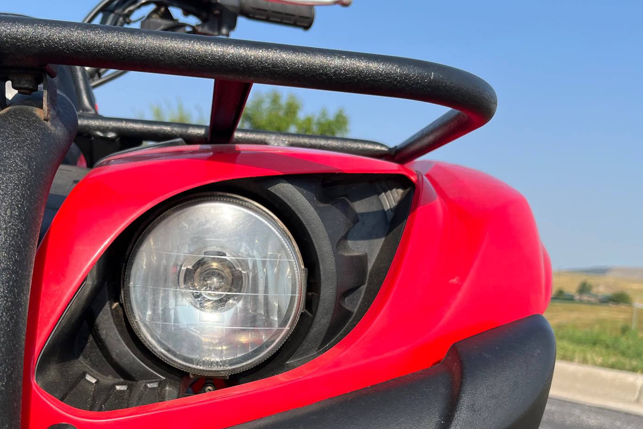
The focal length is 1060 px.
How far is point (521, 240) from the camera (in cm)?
74.2
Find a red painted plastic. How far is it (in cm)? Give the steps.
Position in the image: (396, 334)
Edges: (29, 320), (545, 252)
Apparent size = √((545 - 29)² + (320 - 252)²) = 520 px
Physical size ≈ 33.5 cm
Depth = focal length · physical size / apparent size = 1060 · 33.5 / 520 = 68.3 cm
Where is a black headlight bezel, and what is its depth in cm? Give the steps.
Position in the image: (330, 305)
Edges: (36, 380), (407, 208)
Apparent size = √((407 - 36)² + (380 - 208)²) = 409 px
Physical size ≈ 26.5 cm
Depth = focal length · physical size / apparent size = 1060 · 26.5 / 409 = 68.7 cm
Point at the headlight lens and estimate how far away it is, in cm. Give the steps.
Position in the image: (214, 284)
Edges: (152, 350), (276, 218)
Apparent size = √((276 - 152)² + (350 - 218)²) = 181 px
Physical size ≈ 11.5 cm
Depth = focal length · physical size / apparent size = 1060 · 11.5 / 181 = 67.3 cm
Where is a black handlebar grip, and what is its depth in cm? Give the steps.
Position in the image: (277, 12)
Edges: (240, 6), (314, 18)
Apparent size = √((314 - 240)² + (18 - 6)²) = 75 px
Physical size ≈ 8.1 cm
Depth = focal length · physical size / apparent size = 1060 · 8.1 / 75 = 114.5 cm
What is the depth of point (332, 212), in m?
0.699
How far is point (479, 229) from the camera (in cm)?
72.0
